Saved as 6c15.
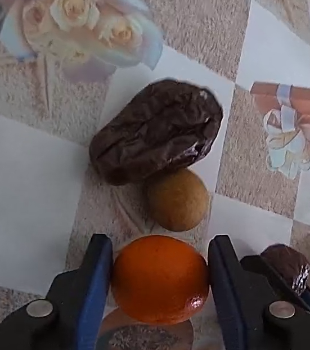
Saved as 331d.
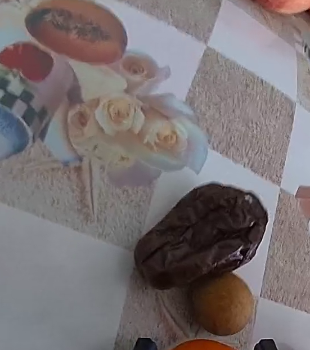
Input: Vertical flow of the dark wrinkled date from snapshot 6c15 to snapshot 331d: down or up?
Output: down
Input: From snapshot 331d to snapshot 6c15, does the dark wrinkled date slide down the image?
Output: no
